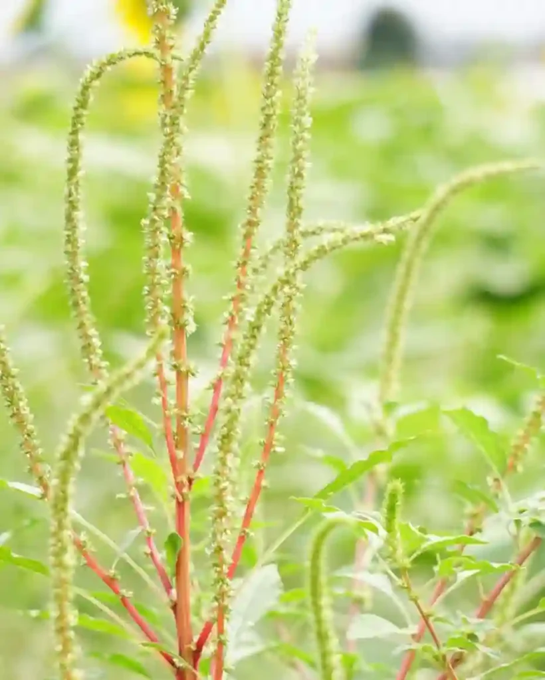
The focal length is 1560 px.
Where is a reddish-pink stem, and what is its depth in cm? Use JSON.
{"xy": [250, 503], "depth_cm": 90.8}
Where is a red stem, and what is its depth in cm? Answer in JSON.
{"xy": [177, 361], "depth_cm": 91.5}
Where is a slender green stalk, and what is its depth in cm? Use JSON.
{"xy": [416, 261], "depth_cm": 100.2}
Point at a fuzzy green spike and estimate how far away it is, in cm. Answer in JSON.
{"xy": [78, 218], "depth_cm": 90.2}
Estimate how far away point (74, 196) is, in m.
0.896
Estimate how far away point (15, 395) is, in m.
0.871
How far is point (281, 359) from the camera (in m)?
0.900
